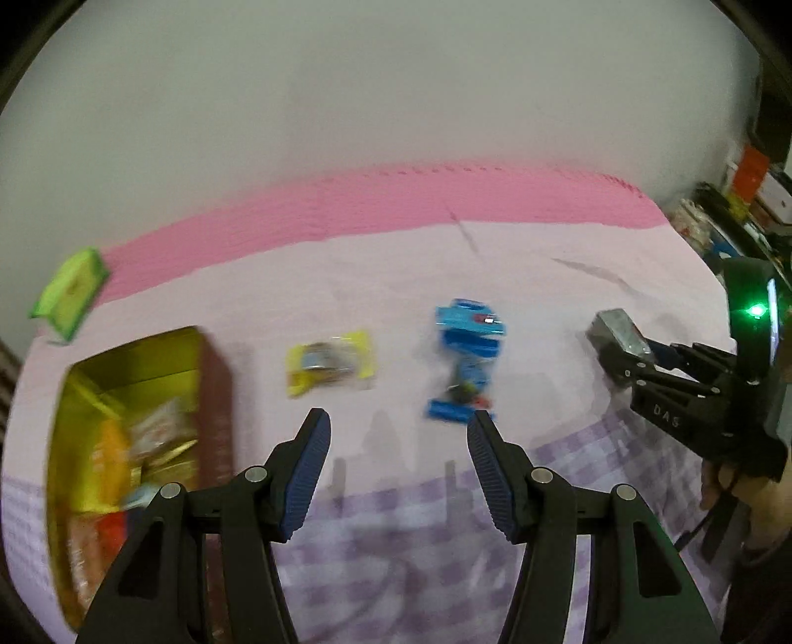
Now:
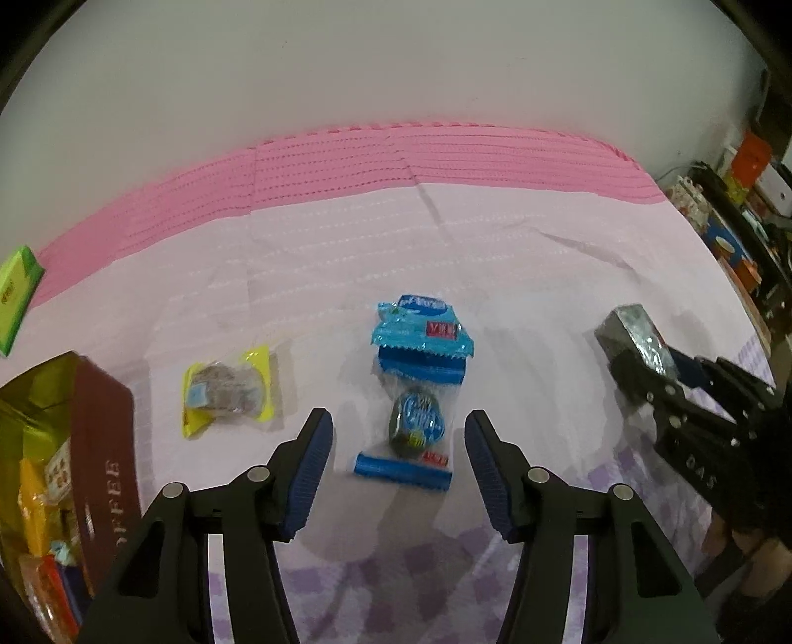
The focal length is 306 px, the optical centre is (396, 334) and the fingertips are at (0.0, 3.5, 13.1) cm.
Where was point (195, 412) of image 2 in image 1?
[306, 374]
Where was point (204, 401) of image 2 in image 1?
[318, 363]
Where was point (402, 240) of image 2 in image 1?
[448, 264]
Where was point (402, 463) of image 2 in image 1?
[460, 407]
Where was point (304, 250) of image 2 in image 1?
[374, 269]
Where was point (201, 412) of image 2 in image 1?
[310, 375]
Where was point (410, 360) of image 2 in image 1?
[462, 340]
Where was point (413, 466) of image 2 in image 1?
[467, 409]
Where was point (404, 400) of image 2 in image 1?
[461, 362]
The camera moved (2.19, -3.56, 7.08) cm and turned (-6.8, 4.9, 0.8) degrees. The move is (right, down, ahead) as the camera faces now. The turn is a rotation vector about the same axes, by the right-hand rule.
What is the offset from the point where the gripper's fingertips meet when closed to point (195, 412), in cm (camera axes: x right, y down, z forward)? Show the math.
Match in image 1: (306, 374)
Lens distortion: too large to triangulate
Estimated depth ≈ 13.1 cm
Right of the camera ≈ -10.6 cm
Down from the camera ≈ 4.1 cm
From the fingertips = (right, down, depth) - fingertips = (-10.6, 4.1, 13.1) - (0.0, 3.5, 13.1) = (-10.6, 0.6, 0.0) cm
Between the fingers? no
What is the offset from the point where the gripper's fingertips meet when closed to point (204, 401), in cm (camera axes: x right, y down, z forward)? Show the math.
Match in image 1: (318, 363)
Lens distortion: too large to triangulate
Estimated depth ≈ 12.7 cm
Right of the camera ≈ -9.5 cm
Down from the camera ≈ 3.3 cm
From the fingertips = (right, down, depth) - fingertips = (-9.5, 3.3, 12.7) - (0.0, 3.5, 13.1) = (-9.5, -0.2, -0.4) cm
Between the fingers? no
